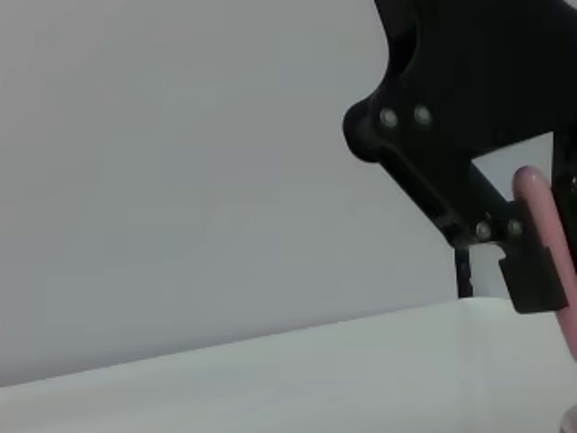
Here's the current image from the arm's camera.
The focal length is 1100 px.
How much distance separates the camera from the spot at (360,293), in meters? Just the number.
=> 0.937
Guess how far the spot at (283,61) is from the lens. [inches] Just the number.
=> 34.9
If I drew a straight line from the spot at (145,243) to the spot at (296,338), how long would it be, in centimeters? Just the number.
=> 14.6
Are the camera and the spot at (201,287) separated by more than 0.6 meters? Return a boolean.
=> true
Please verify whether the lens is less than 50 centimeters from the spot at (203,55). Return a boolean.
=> false
